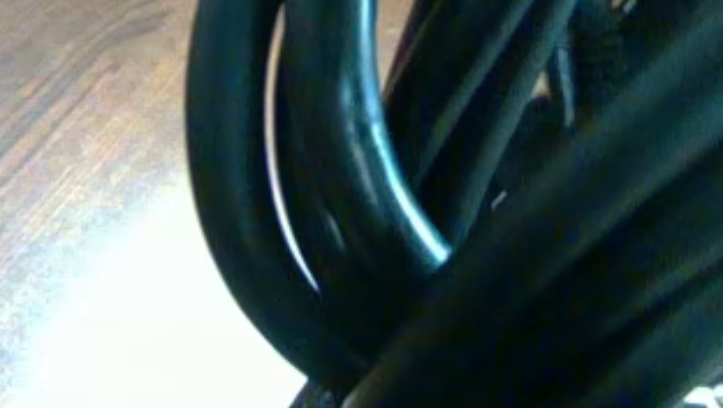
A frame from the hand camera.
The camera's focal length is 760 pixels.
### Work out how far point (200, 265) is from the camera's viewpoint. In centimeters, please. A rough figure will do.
It's about 43 centimetres away.

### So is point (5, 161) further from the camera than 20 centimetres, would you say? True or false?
true

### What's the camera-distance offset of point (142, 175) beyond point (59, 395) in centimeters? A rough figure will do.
Depth difference is 7 centimetres.

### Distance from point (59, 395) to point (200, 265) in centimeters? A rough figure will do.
Roughly 10 centimetres.

